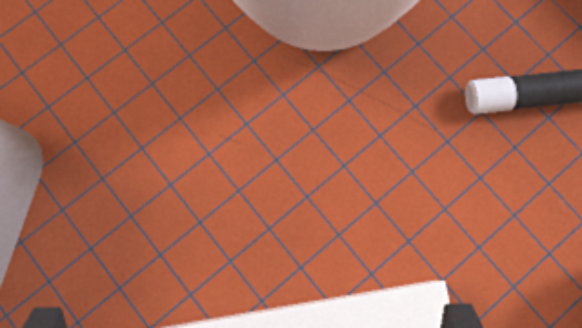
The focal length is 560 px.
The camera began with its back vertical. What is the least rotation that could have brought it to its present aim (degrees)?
80 deg
